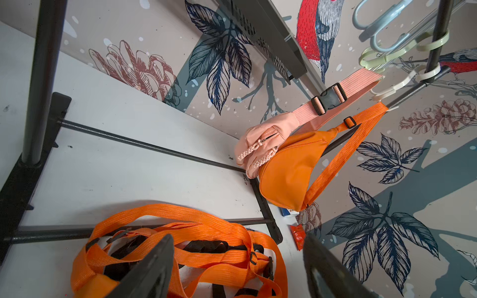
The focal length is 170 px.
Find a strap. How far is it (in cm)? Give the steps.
Pixel: (355, 83)
Endpoints: (332, 86), (342, 103)
Span in pixels = sqrt((342 - 332)^2 + (103 - 86)^2) = 20 px
Physical span ≈ 4.3 cm
Distance from the camera = focal length * physical span / span in pixels = 170 * 4.3 / 20 = 36.5 cm
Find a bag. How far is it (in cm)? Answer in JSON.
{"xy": [232, 267], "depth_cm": 35.2}
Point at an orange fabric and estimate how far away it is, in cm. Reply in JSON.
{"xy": [285, 174], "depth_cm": 49.0}
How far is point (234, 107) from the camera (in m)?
0.731
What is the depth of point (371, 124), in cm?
44.8
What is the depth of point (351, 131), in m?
0.486
